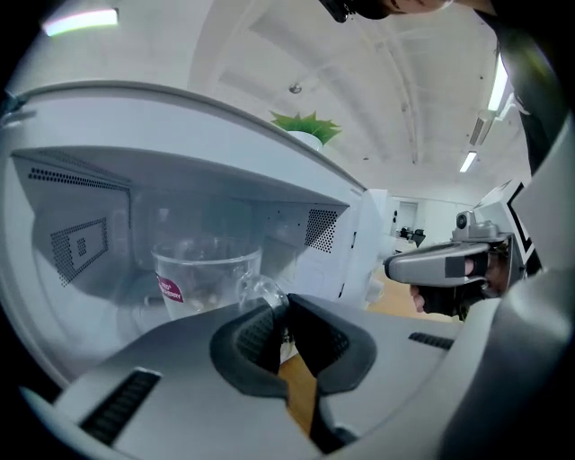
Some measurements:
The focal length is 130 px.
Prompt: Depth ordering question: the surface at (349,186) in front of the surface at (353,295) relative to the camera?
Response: Yes.

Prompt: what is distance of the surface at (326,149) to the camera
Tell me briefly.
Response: About 211.2 inches.

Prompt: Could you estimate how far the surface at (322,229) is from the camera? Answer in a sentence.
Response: The depth is 7.4 inches.

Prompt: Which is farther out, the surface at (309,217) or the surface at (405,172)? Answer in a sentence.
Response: The surface at (405,172), it's more distant.

